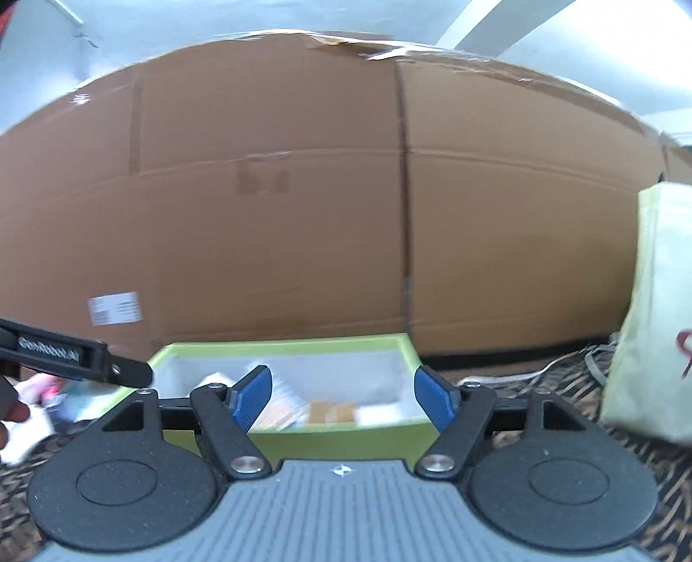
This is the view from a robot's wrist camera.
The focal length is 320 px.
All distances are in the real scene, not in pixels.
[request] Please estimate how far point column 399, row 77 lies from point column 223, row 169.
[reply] 255 millimetres
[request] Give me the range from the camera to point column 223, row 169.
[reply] 354 millimetres
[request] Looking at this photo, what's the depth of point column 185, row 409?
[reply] 80 millimetres
